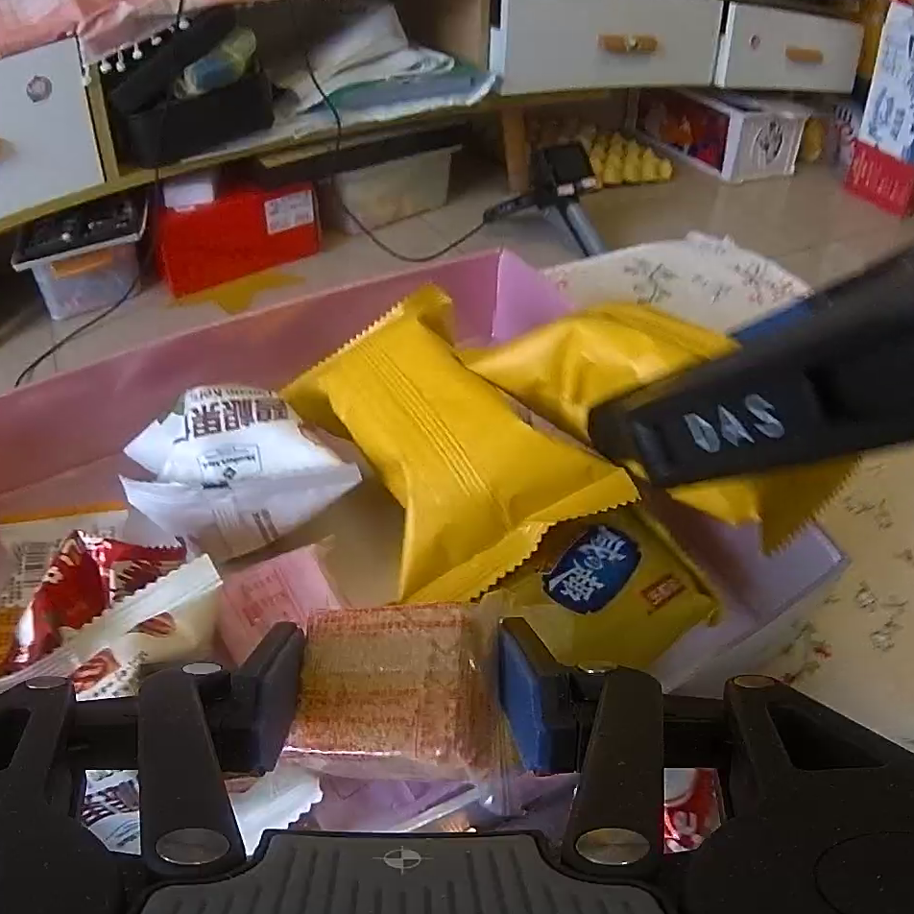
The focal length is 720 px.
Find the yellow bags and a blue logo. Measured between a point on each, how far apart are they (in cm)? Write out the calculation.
Yellow bags: at (452, 455), depth ≈ 19.7 cm
Blue logo: at (613, 588), depth ≈ 19.6 cm
Offset in the image plane ≈ 6.0 cm
Depth offset = 19.7 − 19.6 = 0.1 cm
Distance = √(offset in the image plane² + depth offset²) = √(6.0² + 0.1²) = 6.0 cm
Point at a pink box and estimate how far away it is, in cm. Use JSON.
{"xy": [38, 416], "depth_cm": 24.3}
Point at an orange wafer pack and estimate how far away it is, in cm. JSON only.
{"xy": [390, 694], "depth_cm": 13.0}
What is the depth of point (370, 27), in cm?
86.4
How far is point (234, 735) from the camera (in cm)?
9.7
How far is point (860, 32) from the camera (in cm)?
108.2
